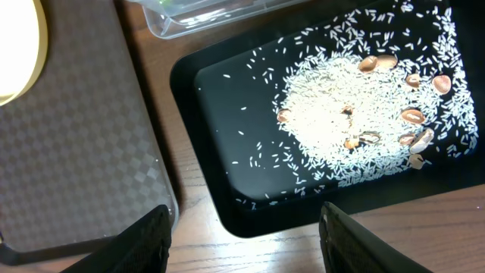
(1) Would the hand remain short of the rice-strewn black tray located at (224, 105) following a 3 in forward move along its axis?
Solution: Yes
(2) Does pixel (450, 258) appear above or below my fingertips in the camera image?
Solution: Below
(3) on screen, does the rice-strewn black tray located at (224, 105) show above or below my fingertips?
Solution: Above
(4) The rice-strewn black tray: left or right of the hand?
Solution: Left
